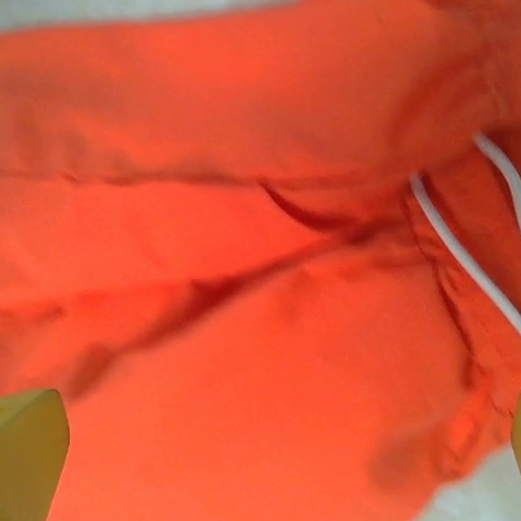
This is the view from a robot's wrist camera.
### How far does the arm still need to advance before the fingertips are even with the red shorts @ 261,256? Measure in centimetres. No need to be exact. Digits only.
15

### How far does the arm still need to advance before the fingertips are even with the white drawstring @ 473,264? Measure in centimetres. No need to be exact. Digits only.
11

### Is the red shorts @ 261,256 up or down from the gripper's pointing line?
down

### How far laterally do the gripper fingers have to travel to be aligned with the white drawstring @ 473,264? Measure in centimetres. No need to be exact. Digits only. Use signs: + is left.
-7

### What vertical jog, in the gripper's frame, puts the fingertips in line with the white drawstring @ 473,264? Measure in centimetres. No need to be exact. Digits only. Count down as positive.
3

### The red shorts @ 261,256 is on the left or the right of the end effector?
left

